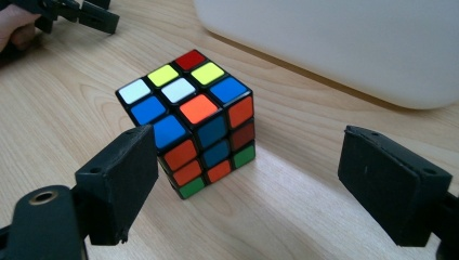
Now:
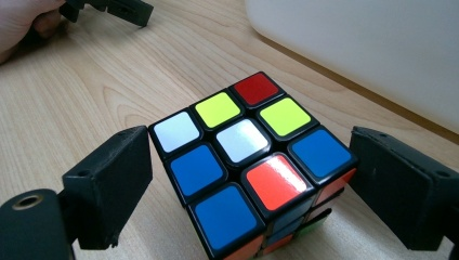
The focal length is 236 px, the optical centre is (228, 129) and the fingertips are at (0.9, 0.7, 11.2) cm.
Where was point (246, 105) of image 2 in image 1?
[182, 70]
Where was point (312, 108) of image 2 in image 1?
[250, 82]
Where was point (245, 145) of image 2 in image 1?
[180, 92]
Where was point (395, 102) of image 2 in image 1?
[317, 73]
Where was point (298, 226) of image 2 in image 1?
[229, 153]
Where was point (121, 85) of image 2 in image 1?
[96, 81]
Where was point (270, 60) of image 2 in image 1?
[218, 50]
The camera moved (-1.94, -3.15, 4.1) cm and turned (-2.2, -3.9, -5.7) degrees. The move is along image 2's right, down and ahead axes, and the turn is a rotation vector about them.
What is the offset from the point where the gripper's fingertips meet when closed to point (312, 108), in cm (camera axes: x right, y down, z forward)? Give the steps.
In image 1: (250, 82)
Lens distortion: small
Without the rotation = (250, 82) rotated by (2.2, 3.9, 5.7) degrees = (272, 75)
Parallax in x = 272 - 312 = -40 px
Pixels from centre = 272 - 228 = 44 px
Depth = (focal length * move right - pixels from centre * move ahead) / parallax = (236 * (-1.94) - 44 * 4.1) / (-40) = (-457.84 - 180.4) / (-40) = -638.24 / (-40) = 16.0 cm
Right of the camera = (x - centre x) * depth / focal length = (312 - 228) * 16.0 / 236 = 5.7 cm
Down from the camera = (y - centre y) * depth / focal length = (108 - 129) * 16.0 / 236 = -1.4 cm
Offset = (right, down, depth) - fingertips = (5.7, -1.4, 16.0) - (0.9, 0.7, 11.2) = (4.8, -2.1, 4.8) cm
Is that point where the fingertips would close? no
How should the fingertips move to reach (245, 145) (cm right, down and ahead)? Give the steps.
In image 1: (180, 92)
Lens distortion: small
Without the rotation = (180, 92) rotated by (2.2, 3.9, 5.7) degrees = (201, 79)
Parallax in y = 79 - 145 = -66 px
Pixels from centre = 79 - 129 = -50 px
Depth = (focal length * move down - pixels from centre * move ahead) / parallax = (236 * (-3.15) - (-50) * 4.1) / (-66) = (-743.4 - (-205)) / (-66) = -538.4 / (-66) = 8.2 cm
Right of the camera = (x - centre x) * depth / focal length = (245 - 228) * 8.2 / 236 = 0.6 cm
Down from the camera = (y - centre y) * depth / focal length = (145 - 129) * 8.2 / 236 = 0.6 cm
Offset = (right, down, depth) - fingertips = (0.6, 0.6, 8.2) - (0.9, 0.7, 11.2) = (-0.3, -0.1, -3.0) cm
Is that point where the fingertips would close? maybe
